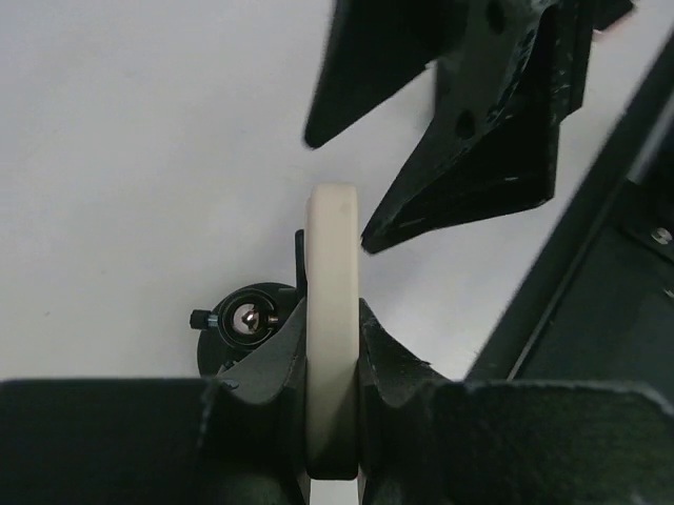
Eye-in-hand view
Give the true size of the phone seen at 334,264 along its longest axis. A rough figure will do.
Around 7 cm.
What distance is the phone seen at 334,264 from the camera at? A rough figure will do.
Around 10 cm.
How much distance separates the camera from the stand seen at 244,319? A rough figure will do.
Around 18 cm.
